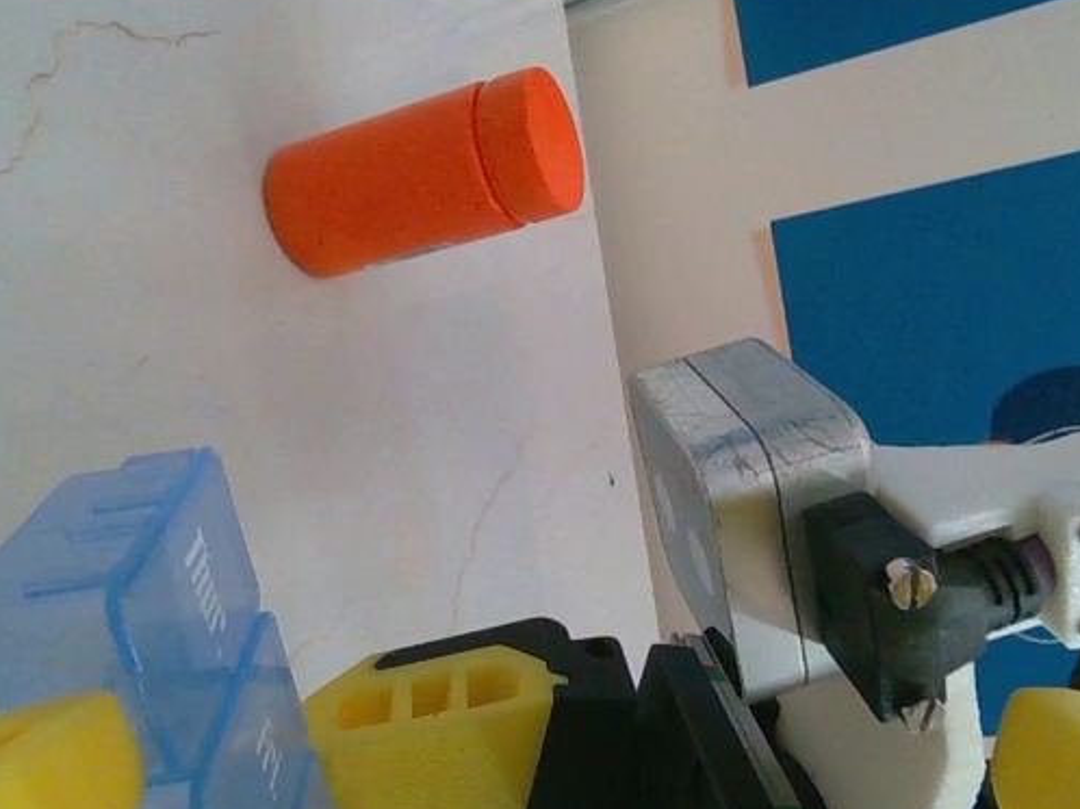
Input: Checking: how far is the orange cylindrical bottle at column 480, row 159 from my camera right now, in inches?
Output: 11.0 inches.
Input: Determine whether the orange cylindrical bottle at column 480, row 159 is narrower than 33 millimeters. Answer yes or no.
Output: No.
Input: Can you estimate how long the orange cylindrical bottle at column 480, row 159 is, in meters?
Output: 0.116 meters.
